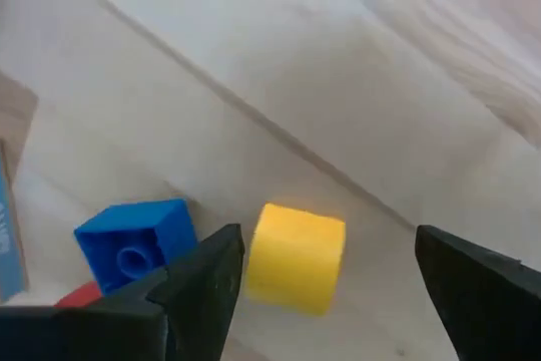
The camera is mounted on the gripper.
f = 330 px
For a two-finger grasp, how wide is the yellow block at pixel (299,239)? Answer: Around 2.9 centimetres
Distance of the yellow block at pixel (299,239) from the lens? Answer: Around 10.7 centimetres
